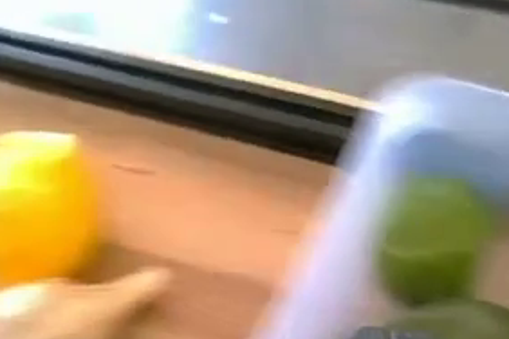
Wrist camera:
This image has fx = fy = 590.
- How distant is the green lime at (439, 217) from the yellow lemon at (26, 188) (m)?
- Somewhere around 0.150 meters.
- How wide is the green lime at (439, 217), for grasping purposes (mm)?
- Just about 34 millimeters.
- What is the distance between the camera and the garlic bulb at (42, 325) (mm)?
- 194 millimeters from the camera.
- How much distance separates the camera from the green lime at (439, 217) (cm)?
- I'd estimate 19.8 centimeters.
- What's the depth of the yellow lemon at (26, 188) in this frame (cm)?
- Roughly 21.4 centimeters.
